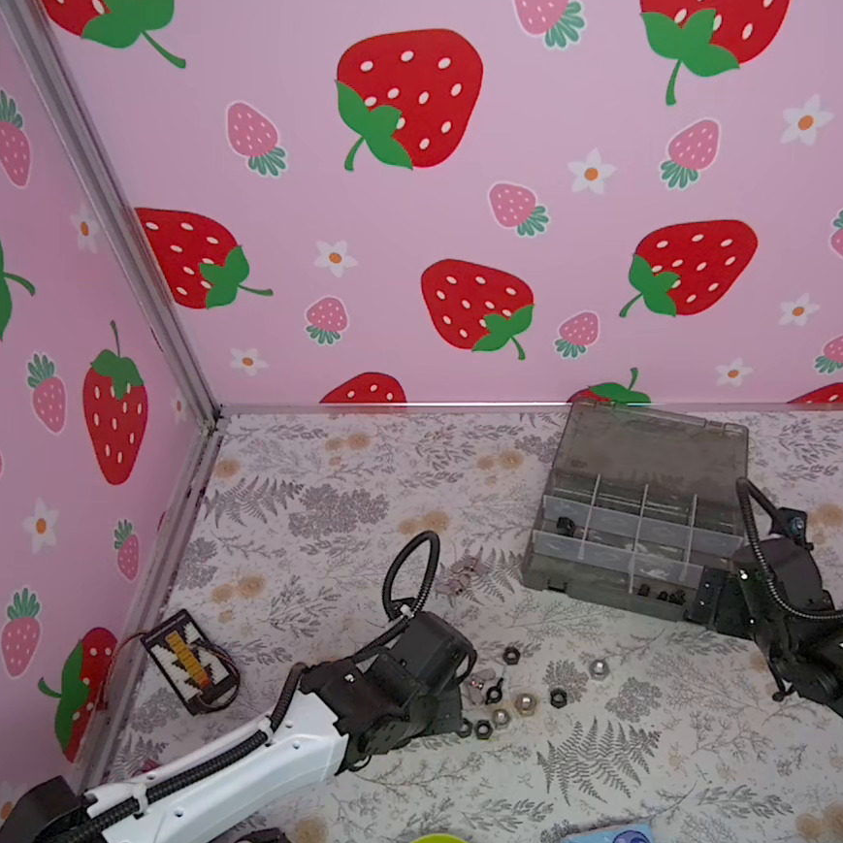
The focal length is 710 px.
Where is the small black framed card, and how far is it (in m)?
(185, 657), 0.926 m
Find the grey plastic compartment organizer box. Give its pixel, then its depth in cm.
(648, 486), 114.9 cm
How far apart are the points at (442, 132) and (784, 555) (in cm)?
67.3
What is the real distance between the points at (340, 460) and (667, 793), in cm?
69.5
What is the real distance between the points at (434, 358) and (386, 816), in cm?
69.2
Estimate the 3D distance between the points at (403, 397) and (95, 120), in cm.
58.7
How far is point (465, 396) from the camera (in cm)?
124.2
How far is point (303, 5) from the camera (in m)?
0.806
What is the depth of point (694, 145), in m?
0.927
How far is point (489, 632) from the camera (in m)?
0.970
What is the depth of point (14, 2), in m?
0.760
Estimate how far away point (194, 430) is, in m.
1.258
